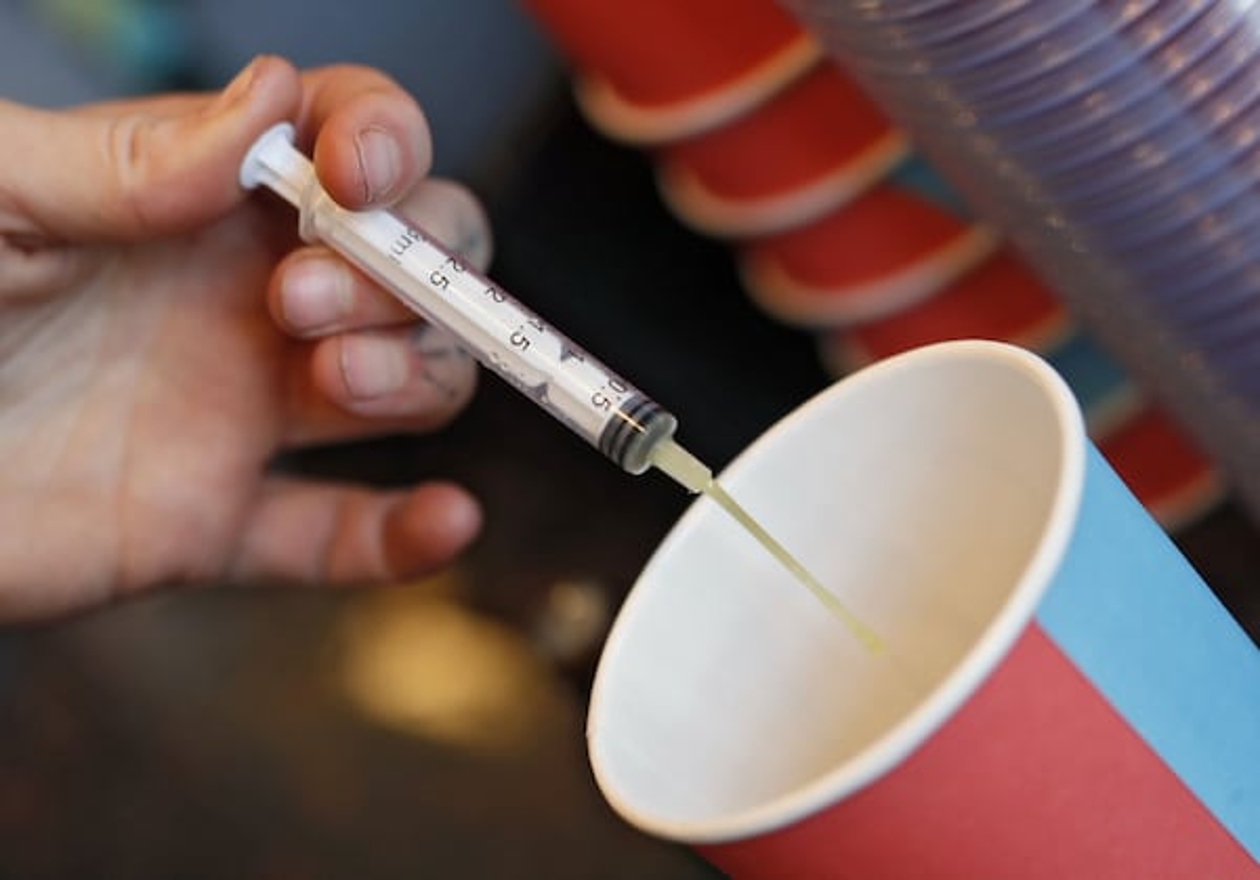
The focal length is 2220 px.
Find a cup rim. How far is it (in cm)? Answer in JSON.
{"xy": [948, 685], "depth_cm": 31.2}
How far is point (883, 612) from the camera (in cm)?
39.2
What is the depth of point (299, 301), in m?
0.466
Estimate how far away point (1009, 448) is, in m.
0.362
